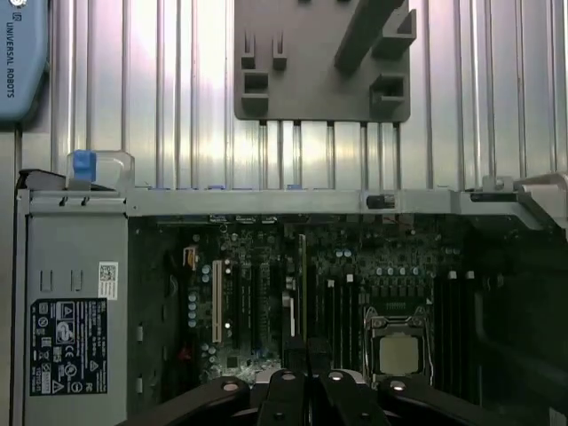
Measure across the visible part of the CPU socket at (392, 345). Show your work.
Actual span ~ 7.5 cm
Opposite edges: (364, 347), (430, 344)
Apparent span = sqrt((430 - 364)**2 + (347 - 344)**2) = 66 px
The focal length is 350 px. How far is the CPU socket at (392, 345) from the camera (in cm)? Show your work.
Depth = focal length * actual span / apparent span = 350 * 7.5 / 66 = 39.8 cm
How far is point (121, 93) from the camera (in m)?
0.404
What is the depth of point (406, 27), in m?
0.390
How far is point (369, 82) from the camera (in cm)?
41.3
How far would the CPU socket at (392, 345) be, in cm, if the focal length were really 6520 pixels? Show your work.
Depth = focal length * actual span / apparent span = 6520 * 7.5 / 66 = 740.9 cm
